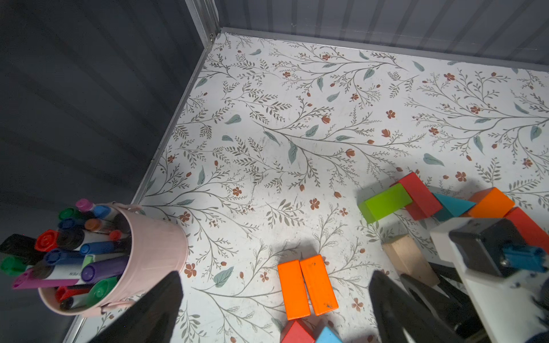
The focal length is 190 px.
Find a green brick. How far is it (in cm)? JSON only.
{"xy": [393, 198], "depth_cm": 27.0}
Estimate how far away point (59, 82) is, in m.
0.231
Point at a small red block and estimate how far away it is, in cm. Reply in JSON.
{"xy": [294, 327], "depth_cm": 22.6}
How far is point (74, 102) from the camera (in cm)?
24.7
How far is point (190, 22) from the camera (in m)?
0.433
